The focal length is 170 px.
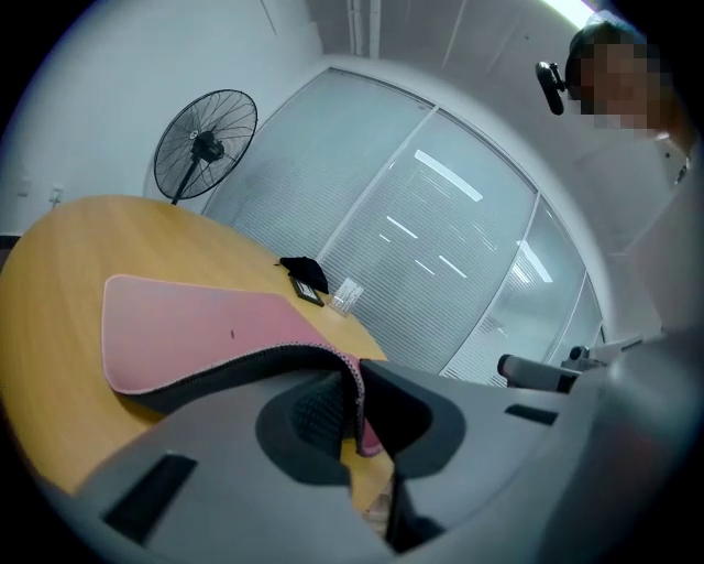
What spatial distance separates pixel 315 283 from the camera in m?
0.736

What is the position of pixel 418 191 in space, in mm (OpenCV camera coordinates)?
(411, -562, 904)

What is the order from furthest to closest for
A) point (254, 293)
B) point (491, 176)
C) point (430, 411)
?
1. point (491, 176)
2. point (254, 293)
3. point (430, 411)

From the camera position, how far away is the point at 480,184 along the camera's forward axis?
2.848 feet

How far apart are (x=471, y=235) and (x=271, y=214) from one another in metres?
1.276

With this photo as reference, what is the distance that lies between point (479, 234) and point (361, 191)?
79.7 cm

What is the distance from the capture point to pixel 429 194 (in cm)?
90.1

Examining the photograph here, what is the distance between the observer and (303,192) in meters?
0.935

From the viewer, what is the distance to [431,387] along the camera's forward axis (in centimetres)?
6.4

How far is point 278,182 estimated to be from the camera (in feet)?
3.070

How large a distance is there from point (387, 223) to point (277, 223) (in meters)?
0.672

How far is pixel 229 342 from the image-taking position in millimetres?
191

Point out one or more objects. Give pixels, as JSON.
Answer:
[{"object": "desk", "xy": [55, 255]}]

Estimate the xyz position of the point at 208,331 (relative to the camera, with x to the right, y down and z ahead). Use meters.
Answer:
(-0.192, 0.065, 0.178)

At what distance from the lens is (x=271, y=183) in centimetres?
93.8

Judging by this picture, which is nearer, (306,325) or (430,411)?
(430,411)

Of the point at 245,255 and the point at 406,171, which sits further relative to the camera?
the point at 406,171

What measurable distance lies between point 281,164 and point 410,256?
1035 mm
